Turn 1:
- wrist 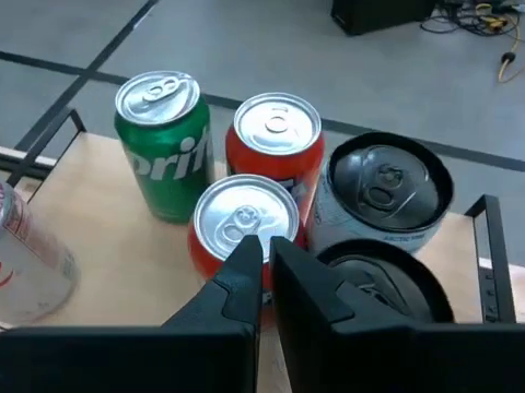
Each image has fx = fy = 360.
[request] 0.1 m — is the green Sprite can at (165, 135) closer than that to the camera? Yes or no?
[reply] no
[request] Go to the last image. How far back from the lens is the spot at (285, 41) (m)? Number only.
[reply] 2.138
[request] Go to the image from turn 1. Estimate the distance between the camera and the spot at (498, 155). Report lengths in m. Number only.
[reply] 1.698
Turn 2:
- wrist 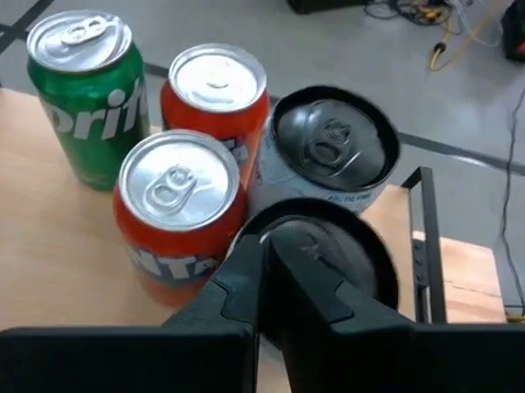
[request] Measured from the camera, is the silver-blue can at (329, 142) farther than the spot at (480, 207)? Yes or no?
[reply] no
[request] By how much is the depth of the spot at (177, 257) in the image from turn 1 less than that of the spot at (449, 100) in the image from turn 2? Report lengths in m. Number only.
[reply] 1.688
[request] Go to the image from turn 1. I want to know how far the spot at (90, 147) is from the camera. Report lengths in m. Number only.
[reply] 0.362
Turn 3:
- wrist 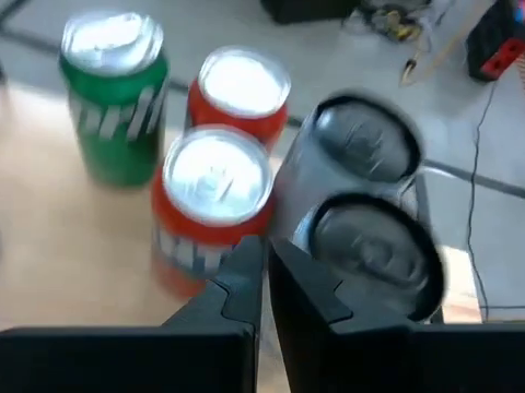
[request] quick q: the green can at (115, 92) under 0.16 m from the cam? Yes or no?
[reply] no
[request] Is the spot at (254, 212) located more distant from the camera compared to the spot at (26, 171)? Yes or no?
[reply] no
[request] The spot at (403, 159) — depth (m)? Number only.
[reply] 0.163
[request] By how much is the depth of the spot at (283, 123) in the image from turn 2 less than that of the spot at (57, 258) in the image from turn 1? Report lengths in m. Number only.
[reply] 0.102
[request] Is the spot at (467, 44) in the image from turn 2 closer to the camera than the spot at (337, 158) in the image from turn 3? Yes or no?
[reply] no
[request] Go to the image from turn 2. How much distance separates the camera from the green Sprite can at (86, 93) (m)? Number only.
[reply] 0.191
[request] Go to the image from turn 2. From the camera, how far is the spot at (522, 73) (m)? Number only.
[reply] 2.221
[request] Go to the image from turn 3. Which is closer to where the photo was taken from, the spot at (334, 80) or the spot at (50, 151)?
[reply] spot at (50, 151)
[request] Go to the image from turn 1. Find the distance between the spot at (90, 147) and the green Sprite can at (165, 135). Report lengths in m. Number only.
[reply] 0.183
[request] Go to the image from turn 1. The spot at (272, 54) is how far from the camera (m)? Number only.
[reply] 2.069
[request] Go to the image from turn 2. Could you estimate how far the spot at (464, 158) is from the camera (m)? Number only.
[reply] 1.788
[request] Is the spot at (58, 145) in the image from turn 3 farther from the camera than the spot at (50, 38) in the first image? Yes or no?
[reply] no
